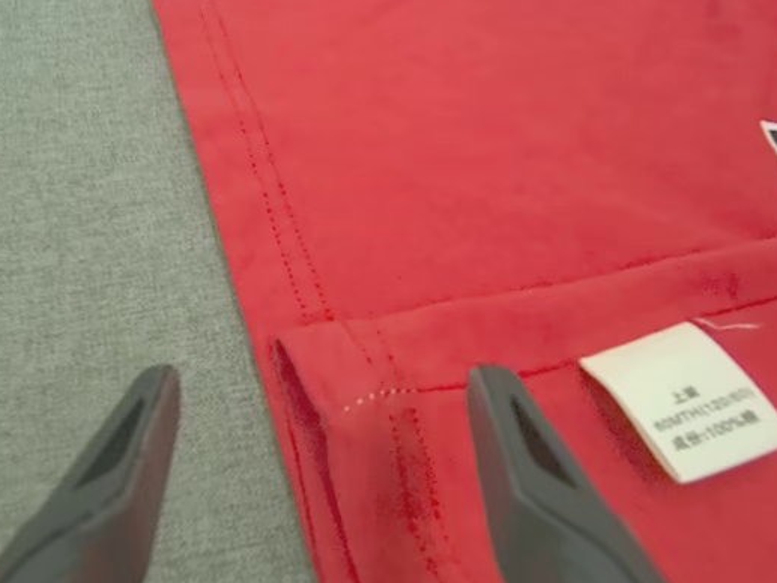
Is the small white care label thinner than 1 cm across?
(A) Yes
(B) No
(B)
To sit in the horizontal centre of the image, should the small white care label move right or left?
(A) left
(B) right
(A)
